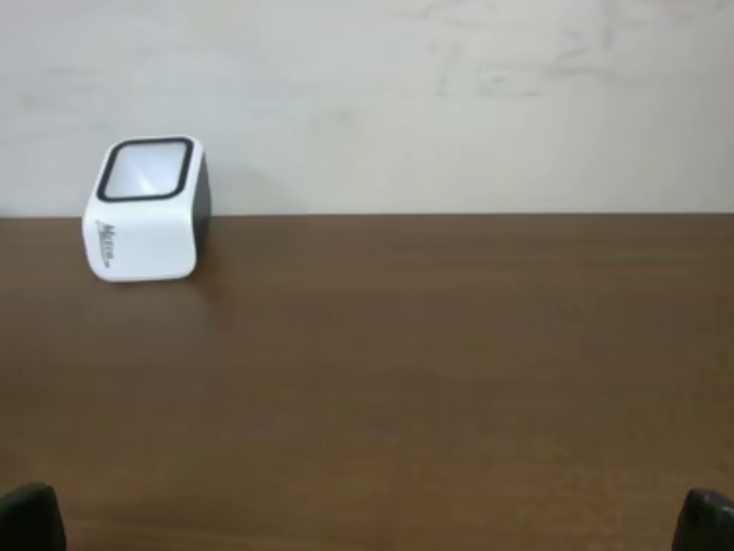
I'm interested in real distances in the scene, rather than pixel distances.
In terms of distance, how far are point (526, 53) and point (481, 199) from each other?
14.0 centimetres

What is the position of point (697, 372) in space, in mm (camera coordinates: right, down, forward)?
(208, 61, 393)

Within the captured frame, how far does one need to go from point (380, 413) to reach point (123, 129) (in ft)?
1.366

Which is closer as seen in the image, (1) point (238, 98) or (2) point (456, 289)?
(2) point (456, 289)

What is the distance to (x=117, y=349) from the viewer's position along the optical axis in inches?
17.47

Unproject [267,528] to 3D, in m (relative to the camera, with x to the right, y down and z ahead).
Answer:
(-0.048, 0.122, 0.302)

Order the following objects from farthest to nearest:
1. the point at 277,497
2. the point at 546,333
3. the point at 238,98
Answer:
the point at 238,98, the point at 546,333, the point at 277,497

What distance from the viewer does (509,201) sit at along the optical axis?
0.617m

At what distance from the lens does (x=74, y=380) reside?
0.413 meters

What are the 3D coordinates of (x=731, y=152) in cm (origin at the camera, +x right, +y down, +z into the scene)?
(33.0, -11.1, 57.2)

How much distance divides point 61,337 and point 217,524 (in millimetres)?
230

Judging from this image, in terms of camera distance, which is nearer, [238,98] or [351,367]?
[351,367]

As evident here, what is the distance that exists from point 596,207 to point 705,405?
284 millimetres

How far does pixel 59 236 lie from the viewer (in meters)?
0.623

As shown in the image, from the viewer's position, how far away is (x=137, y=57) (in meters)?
0.587

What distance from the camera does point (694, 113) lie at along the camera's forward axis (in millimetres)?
559

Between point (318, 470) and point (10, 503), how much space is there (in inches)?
10.36

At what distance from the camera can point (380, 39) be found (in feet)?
1.832

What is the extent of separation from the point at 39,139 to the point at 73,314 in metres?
0.241

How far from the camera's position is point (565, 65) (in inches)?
21.70

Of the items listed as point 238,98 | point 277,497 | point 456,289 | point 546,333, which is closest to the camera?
point 277,497

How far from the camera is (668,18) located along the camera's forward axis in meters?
0.523

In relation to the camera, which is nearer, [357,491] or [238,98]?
[357,491]
